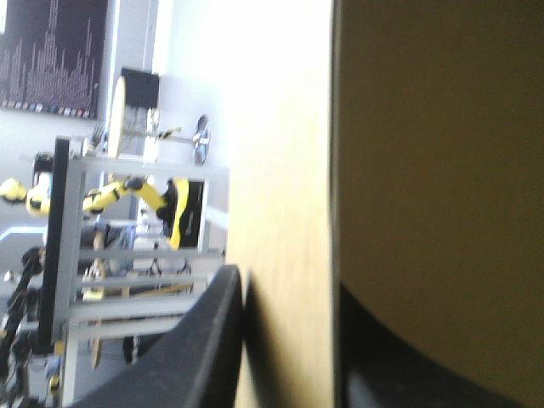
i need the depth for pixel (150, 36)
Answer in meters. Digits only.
4.83
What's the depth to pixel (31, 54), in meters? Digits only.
4.40
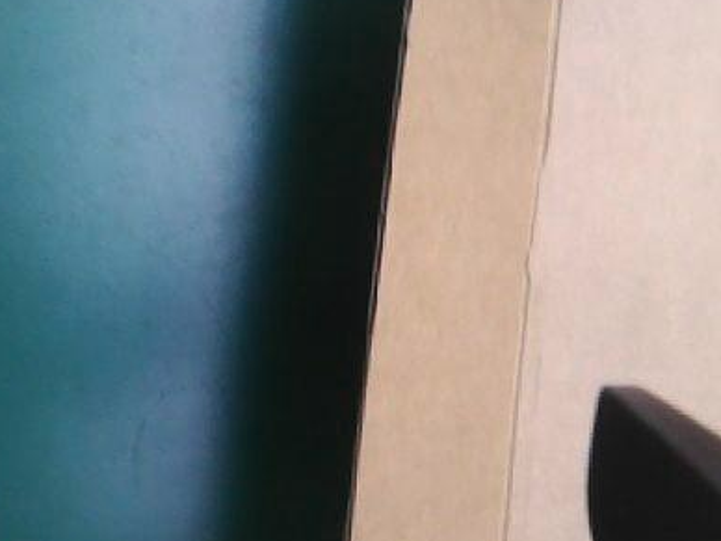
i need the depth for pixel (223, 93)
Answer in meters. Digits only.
0.27
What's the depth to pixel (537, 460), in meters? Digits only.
0.31
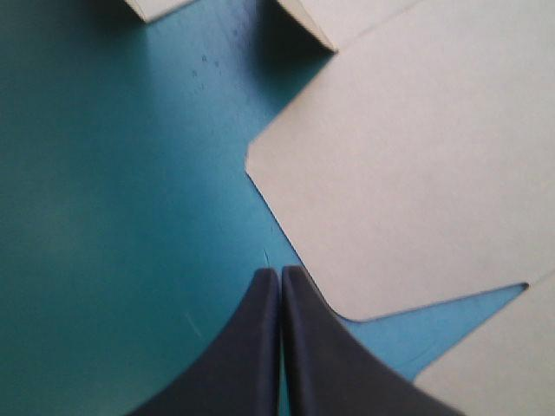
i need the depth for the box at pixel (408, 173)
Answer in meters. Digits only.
0.26
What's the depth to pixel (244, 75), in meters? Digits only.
0.30
